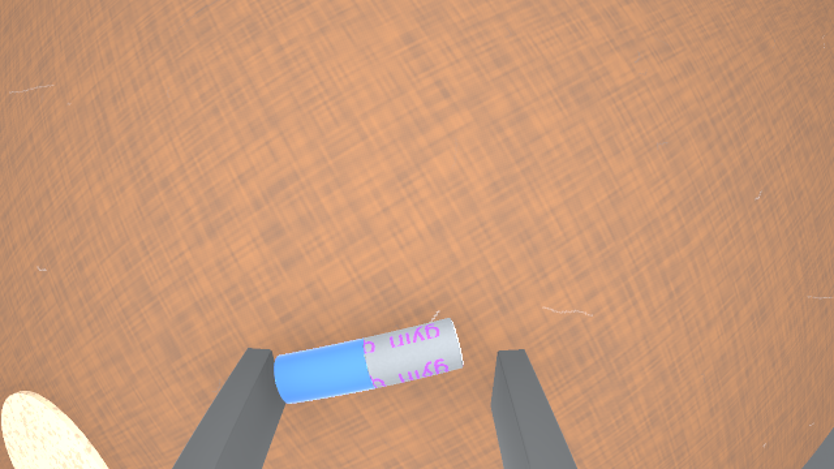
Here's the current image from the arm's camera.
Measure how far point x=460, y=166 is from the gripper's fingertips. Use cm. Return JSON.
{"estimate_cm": 6.5}

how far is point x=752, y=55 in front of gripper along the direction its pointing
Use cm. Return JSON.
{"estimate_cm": 5.1}

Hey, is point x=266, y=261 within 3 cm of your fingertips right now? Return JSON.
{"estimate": false}

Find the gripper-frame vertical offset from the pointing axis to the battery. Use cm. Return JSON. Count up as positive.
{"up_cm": 1.1}

